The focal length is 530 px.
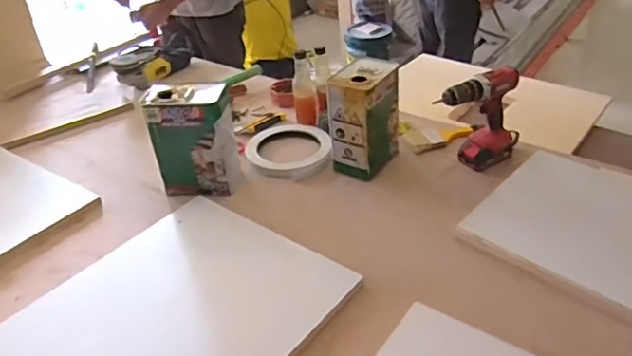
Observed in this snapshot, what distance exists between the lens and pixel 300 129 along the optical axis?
52.94 inches

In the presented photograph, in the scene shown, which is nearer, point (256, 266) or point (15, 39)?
point (256, 266)

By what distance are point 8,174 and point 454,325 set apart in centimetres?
103.9

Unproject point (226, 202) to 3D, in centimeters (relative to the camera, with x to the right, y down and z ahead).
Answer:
(-19.7, 5.4, 119.9)

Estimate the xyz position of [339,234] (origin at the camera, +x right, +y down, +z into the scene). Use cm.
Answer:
(5.1, 12.0, 114.7)

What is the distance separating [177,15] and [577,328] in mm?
1846

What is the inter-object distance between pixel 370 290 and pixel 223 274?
25.7 cm

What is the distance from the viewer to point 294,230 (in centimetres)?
117.3

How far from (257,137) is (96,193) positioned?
380mm

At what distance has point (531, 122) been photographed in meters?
1.550

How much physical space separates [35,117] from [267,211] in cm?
78.8

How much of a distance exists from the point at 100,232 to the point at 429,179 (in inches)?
27.91

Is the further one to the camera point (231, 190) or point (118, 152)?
point (118, 152)

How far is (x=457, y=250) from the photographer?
1.013 meters

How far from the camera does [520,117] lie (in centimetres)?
155.9

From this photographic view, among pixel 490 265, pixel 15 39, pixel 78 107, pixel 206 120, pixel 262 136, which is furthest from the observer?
pixel 15 39

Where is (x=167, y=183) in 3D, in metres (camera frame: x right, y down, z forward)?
(-0.320, 0.012, 1.184)

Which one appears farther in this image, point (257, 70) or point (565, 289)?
point (257, 70)

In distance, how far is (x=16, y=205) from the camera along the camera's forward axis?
1.170 metres

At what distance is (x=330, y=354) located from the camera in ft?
2.726

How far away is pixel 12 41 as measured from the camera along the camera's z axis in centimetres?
172.8

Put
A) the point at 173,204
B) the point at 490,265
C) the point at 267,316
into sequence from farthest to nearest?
the point at 173,204 > the point at 490,265 > the point at 267,316

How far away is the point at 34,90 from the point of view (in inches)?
68.45
